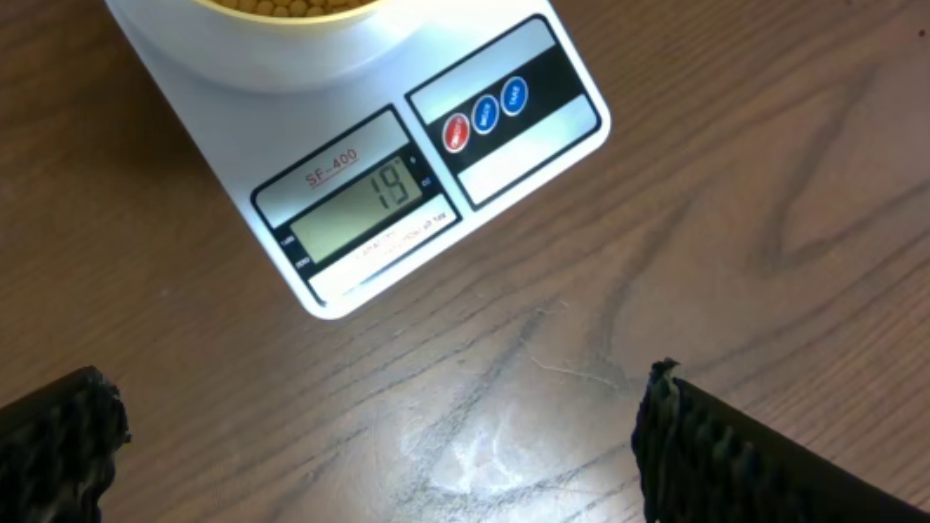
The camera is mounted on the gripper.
distance gripper fingertips→the display at 385,191? No need to be exact.
14 centimeters

